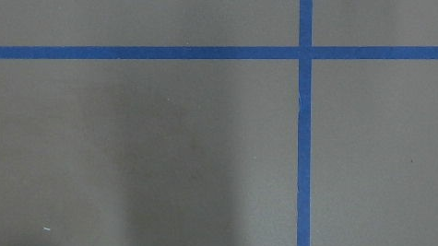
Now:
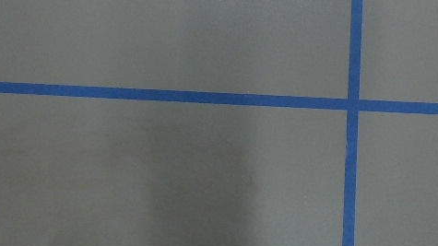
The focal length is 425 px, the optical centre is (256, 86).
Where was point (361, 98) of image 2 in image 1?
[313, 45]
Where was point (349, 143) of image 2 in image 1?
[301, 96]
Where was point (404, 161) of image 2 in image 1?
[363, 114]
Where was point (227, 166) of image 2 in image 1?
[167, 127]
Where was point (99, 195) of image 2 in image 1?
[28, 166]
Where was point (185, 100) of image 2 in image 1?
[118, 57]
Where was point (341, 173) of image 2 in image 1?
[294, 130]
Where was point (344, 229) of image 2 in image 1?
[299, 191]
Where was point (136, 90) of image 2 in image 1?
[62, 48]
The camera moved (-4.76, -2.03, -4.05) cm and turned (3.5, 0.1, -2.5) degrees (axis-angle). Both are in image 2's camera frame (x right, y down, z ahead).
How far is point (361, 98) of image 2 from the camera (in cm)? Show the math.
Same point in image 1: (313, 45)
Lens distortion: small
Without the rotation = (313, 45) rotated by (-3.5, -0.1, 2.5) degrees = (313, 74)
Parallax in x = 313 - 361 = -48 px
Pixels from centre = 313 - 256 = 57 px
Depth = (focal length * move right - pixels from centre * move ahead) / parallax = (425 * (-4.76) - 57 * (-4.05)) / (-48) = (-2023 - (-230.85)) / (-48) = -1792.15 / (-48) = 37.3 cm
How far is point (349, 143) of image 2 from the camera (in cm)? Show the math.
Same point in image 1: (301, 96)
Lens distortion: small
Without the rotation = (301, 96) rotated by (-3.5, -0.1, 2.5) degrees = (299, 124)
Parallax in x = 299 - 349 = -50 px
Pixels from centre = 299 - 256 = 43 px
Depth = (focal length * move right - pixels from centre * move ahead) / parallax = (425 * (-4.76) - 43 * (-4.05)) / (-50) = (-2023 - (-174.15)) / (-50) = -1848.85 / (-50) = 37.0 cm
